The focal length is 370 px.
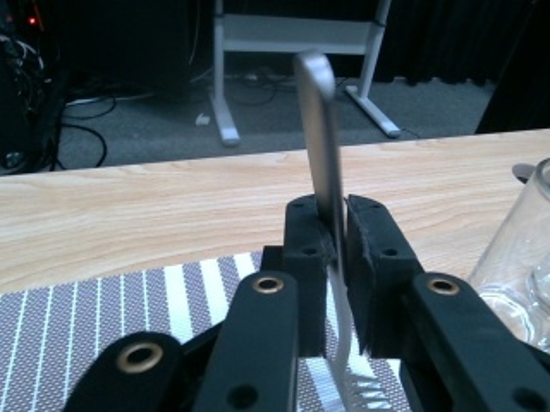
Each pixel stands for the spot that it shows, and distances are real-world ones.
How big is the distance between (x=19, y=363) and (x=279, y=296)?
0.19 metres

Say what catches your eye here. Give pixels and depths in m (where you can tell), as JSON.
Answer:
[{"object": "fork", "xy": [322, 145]}, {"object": "striped placemat", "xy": [61, 316], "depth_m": 0.220}]

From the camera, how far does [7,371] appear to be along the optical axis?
0.19 m

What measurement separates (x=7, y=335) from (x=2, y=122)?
1.19m

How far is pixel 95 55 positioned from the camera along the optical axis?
1548 millimetres

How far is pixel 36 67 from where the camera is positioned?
134.4 centimetres

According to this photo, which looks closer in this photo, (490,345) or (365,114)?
(490,345)

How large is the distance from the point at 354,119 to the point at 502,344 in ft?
6.38

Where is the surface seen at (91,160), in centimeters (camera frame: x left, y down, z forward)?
(68.7, -17.2, 144.0)

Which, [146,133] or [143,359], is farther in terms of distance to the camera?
[146,133]

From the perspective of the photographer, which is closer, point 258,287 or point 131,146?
point 258,287

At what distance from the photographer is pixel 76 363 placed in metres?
0.20

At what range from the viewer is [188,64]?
1.39 m

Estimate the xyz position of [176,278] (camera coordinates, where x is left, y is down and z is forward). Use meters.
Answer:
(0.072, 0.053, 0.277)

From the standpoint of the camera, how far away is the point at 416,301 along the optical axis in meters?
0.07

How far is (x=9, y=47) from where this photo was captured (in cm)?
107.0

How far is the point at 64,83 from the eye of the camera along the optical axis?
1.51m

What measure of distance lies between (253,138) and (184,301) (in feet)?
4.87
